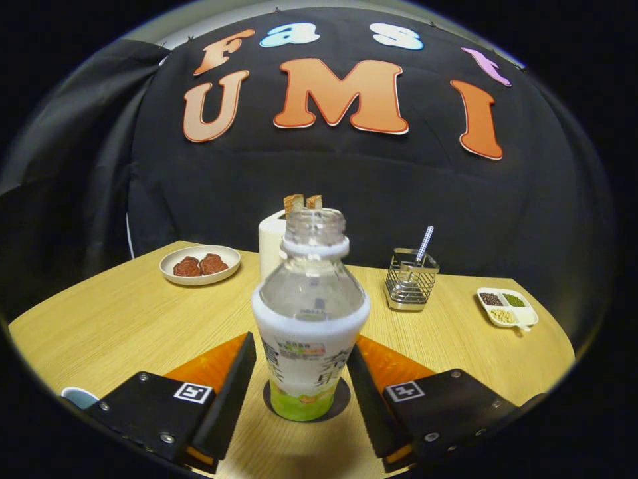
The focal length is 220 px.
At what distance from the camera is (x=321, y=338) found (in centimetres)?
7.7

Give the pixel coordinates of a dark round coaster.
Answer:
(343, 398)

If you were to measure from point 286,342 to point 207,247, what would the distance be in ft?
1.608

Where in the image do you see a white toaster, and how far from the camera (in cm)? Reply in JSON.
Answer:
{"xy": [271, 243], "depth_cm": 27.8}

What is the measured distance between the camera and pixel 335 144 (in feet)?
1.555

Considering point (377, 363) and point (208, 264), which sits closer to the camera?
point (377, 363)

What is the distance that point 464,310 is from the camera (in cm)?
32.3

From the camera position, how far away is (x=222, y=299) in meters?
0.330

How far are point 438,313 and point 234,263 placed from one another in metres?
0.428

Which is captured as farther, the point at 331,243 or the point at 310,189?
the point at 310,189

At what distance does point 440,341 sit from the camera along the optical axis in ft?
0.805

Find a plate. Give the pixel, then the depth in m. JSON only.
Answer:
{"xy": [200, 265], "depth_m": 0.417}

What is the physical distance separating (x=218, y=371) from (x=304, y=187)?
494mm

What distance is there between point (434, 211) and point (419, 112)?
29.1cm

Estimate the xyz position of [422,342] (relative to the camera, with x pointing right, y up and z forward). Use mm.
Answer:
(147, -160, 246)

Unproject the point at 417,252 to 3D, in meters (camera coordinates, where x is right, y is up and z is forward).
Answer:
(0.187, -0.026, 0.386)

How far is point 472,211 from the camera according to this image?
45.2cm

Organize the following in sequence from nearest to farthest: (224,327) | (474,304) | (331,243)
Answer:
1. (331,243)
2. (224,327)
3. (474,304)

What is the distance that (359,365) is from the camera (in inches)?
3.92

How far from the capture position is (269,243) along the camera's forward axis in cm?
27.9

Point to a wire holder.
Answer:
[411, 286]

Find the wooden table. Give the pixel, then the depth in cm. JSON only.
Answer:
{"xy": [135, 319], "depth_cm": 23.0}
